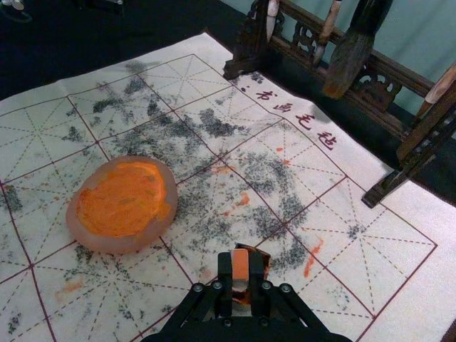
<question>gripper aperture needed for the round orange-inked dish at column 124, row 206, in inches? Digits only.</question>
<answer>3.9</answer>
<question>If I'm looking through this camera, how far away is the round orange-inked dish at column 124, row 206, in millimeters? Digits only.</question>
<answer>250</answer>
